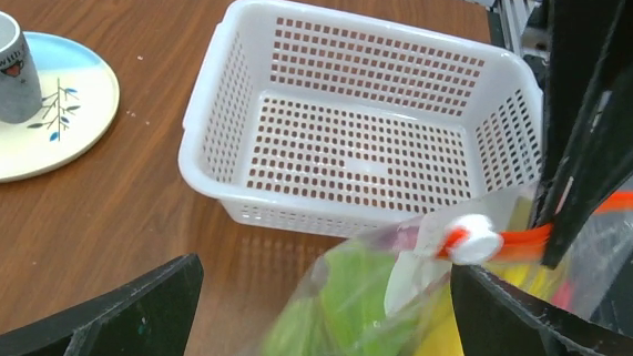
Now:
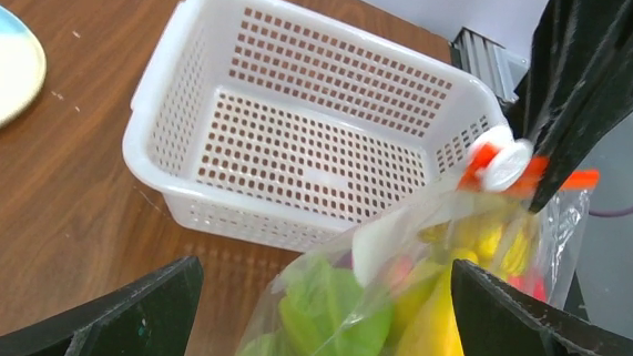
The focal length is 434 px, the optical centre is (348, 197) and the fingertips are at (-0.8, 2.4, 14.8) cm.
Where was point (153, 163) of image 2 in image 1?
[205, 174]
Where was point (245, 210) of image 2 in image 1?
[290, 207]
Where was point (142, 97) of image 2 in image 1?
[191, 117]
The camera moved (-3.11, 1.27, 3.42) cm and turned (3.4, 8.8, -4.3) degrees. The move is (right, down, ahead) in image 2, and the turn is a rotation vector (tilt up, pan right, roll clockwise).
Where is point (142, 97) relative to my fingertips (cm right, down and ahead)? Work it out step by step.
Match in image 1: (191, 117)
Lens distortion: small
Without the rotation = (191, 117) rotated by (-3.4, -8.8, 4.3) degrees = (119, 124)
Parallax in y = 124 − 97 = 27 px
Pixels from centre = 124 − 197 = -73 px
Depth = (focal length × move down − pixels from centre × move ahead) ÷ parallax = (434 × 1.27 − (-73) × 3.42) ÷ 27 = (551.18 − (-249.66)) ÷ 27 = 800.84 ÷ 27 = 29.7 cm
Right of the camera ≈ -14.3 cm
Down from the camera ≈ -7.0 cm
Offset = (right, down, depth) − fingertips = (-14.3, -7.0, 29.7) − (-0.8, 2.4, 14.8) = (-13.5, -9.4, 14.9) cm
Between the fingers? no
